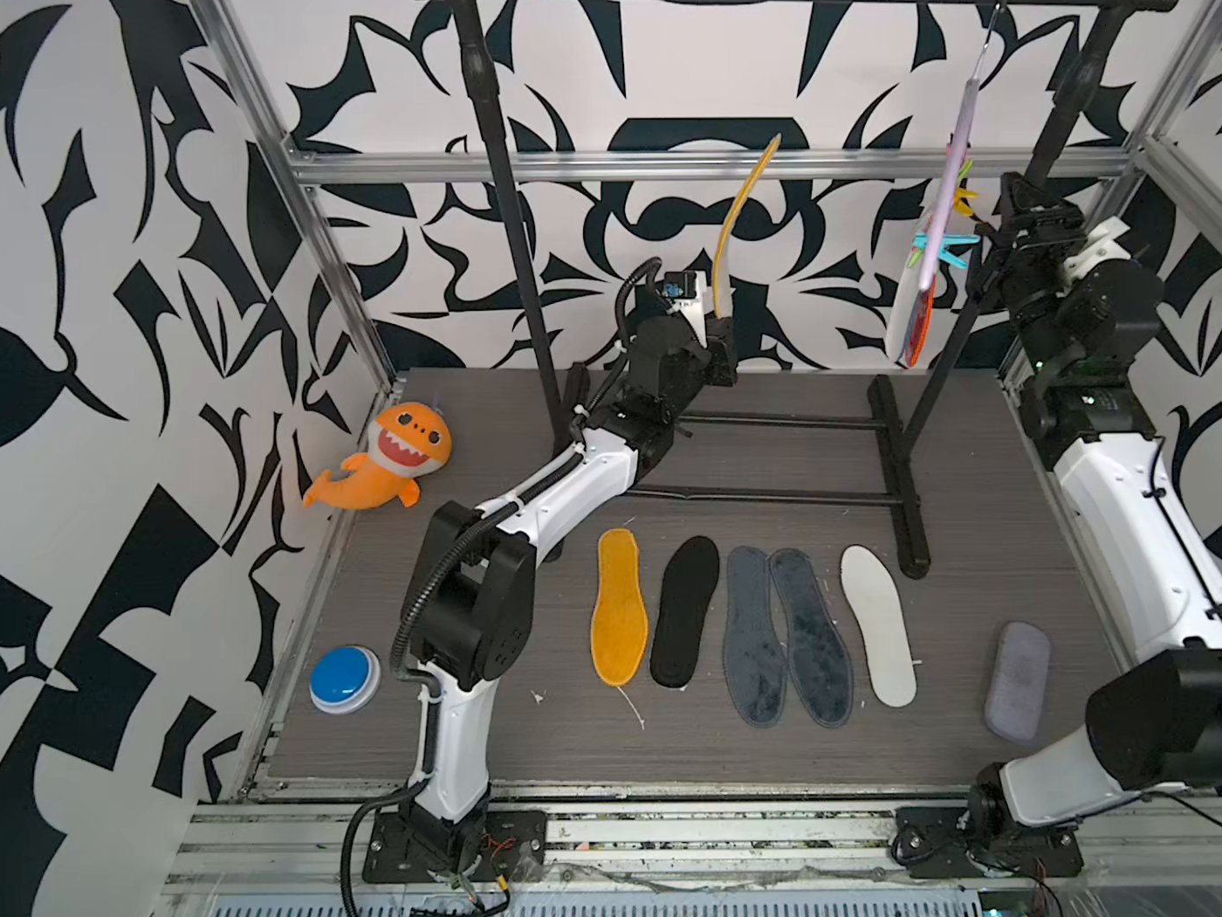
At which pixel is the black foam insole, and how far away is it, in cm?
(690, 568), 97.9 cm
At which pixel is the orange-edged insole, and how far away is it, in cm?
(871, 587), 96.2 cm
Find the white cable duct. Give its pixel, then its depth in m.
(552, 911), 0.718 m
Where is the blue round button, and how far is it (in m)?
(336, 685), 0.846 m
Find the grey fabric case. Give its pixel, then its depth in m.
(1019, 688), 0.839 m
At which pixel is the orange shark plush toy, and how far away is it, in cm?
(410, 441), 102.5 cm
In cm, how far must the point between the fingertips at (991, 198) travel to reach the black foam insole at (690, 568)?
60.6
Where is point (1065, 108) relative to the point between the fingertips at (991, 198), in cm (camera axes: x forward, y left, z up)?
-4.3, -5.0, 7.0
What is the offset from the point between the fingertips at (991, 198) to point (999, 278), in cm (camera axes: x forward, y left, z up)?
-4.4, 1.3, -9.3
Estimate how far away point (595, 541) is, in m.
1.007
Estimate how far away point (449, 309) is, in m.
1.166
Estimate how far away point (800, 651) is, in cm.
89.9
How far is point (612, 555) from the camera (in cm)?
98.6
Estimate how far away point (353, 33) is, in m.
0.826
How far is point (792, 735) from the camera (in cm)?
84.6
